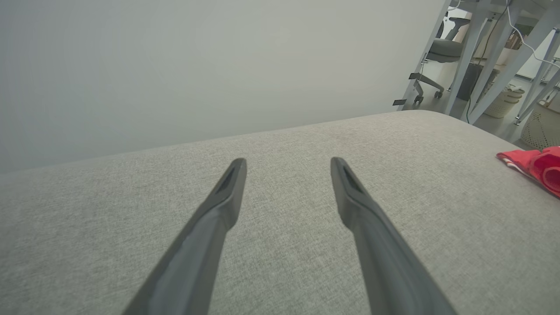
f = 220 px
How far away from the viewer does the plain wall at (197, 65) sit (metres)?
0.415 metres

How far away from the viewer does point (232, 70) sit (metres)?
0.448 metres

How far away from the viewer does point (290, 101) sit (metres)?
0.553 metres

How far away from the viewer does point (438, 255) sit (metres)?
0.162 metres

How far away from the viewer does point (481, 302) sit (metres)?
0.136 metres

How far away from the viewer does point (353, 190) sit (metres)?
0.084 metres

